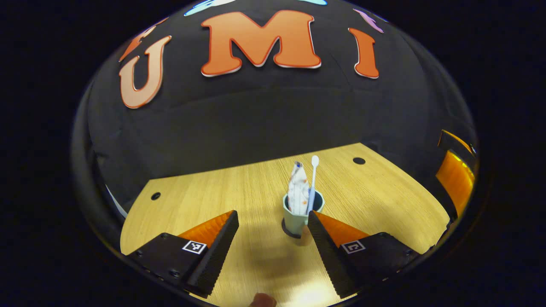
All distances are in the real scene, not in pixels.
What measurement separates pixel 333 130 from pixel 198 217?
2.153ft

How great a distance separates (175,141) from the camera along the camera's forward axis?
41.8 centimetres

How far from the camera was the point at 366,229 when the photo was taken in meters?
0.240

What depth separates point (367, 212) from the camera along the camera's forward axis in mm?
288

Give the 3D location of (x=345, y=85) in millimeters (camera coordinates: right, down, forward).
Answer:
(314, -340, 451)

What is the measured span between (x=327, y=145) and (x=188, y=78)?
643 mm

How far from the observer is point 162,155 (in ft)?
1.409

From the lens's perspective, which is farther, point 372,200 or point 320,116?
point 320,116

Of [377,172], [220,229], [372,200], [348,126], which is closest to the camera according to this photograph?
[220,229]

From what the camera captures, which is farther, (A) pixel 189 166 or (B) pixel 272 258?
(A) pixel 189 166

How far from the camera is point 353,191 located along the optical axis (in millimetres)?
380

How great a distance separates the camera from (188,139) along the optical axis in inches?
16.90

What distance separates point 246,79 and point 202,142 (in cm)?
29.4

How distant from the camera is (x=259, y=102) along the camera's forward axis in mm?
417

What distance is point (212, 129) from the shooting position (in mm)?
434

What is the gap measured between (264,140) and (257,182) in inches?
7.14

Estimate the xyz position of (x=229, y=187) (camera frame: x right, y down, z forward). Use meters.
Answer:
(-0.159, 0.134, 0.472)

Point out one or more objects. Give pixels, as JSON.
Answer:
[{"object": "wooden desktop", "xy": [384, 204]}, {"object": "dark round coaster", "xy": [286, 231]}, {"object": "white toothpaste tube", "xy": [297, 187]}, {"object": "white toothbrush", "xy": [313, 177]}]
